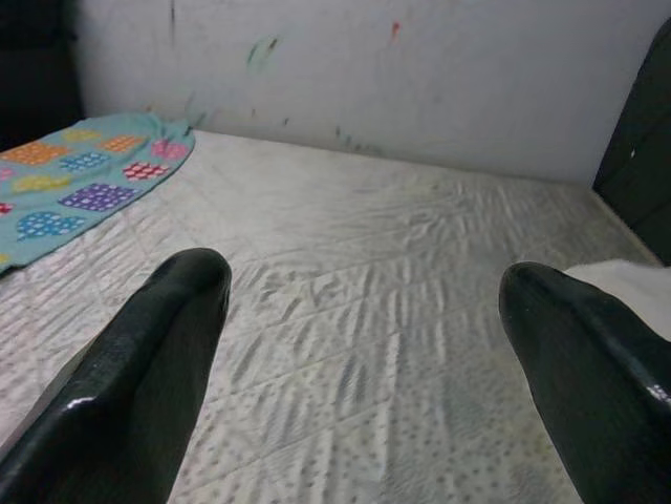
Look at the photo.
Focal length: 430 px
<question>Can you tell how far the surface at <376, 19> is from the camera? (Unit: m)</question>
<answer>1.197 m</answer>
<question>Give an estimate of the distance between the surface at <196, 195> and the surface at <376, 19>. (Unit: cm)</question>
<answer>71.6 cm</answer>
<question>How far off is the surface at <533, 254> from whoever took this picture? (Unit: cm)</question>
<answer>89.5 cm</answer>
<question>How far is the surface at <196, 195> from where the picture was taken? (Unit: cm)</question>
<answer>98.9 cm</answer>
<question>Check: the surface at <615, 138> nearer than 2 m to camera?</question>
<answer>Yes</answer>
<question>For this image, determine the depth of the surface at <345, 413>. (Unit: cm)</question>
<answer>51.1 cm</answer>
